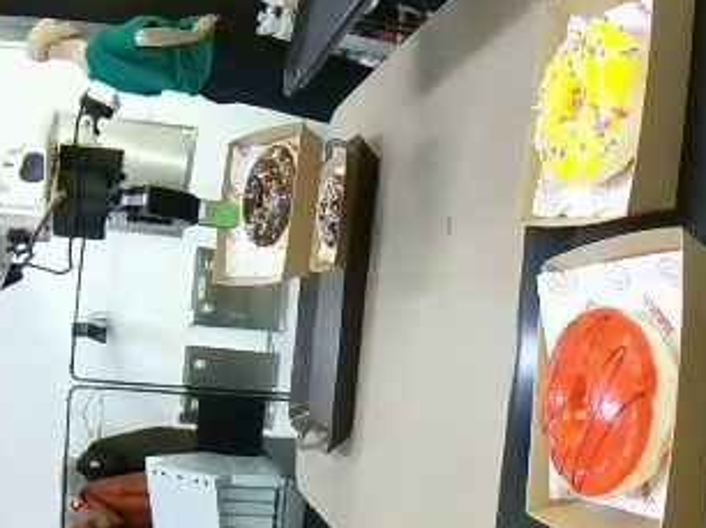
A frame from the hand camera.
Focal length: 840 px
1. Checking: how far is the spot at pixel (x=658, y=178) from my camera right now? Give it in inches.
15.1
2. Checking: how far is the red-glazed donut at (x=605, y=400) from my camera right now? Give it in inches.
14.9
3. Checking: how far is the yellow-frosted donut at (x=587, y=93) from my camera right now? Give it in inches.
17.2
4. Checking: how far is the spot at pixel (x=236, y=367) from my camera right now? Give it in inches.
179.6
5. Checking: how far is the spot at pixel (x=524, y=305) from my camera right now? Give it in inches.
20.1
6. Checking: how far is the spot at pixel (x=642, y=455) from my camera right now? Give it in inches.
13.7
